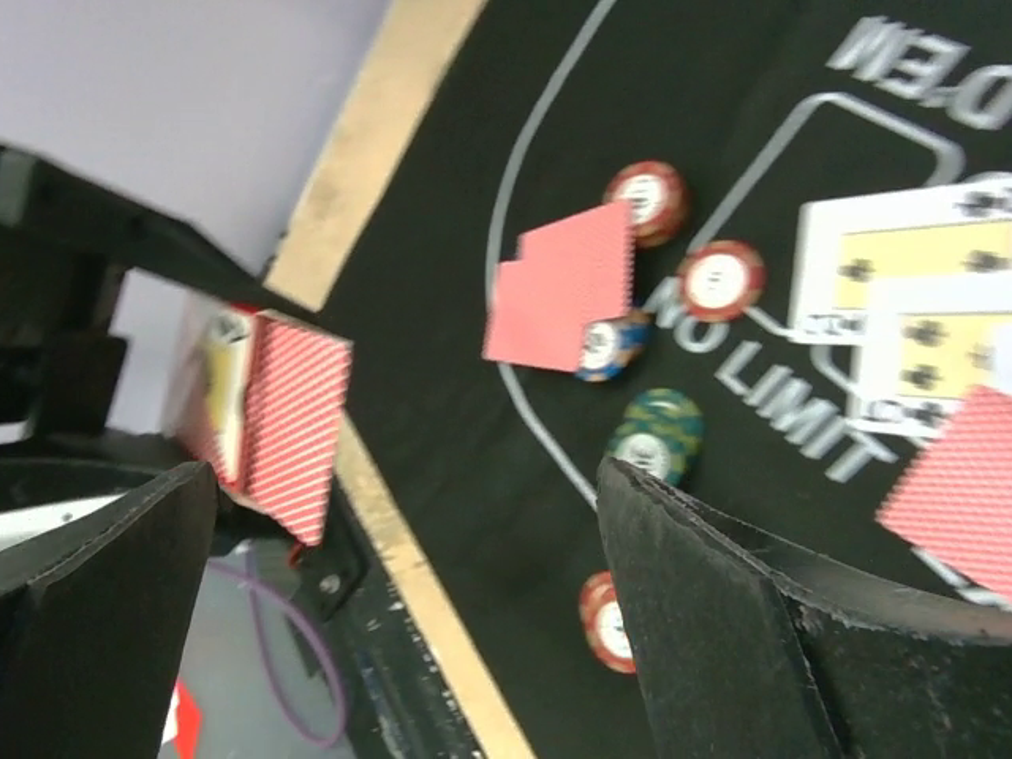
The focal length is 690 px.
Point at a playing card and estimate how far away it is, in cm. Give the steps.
Location: (924, 359)
Edges: (957, 275), (957, 407)
Apparent span = 407 - 275 = 132 px
Real span: about 5.0 cm
Distance from the camera = focal length * real span / apparent span = 690 * 5.0 / 132 = 26.1 cm
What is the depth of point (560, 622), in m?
0.381
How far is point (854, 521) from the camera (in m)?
0.276
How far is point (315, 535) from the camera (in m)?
0.213
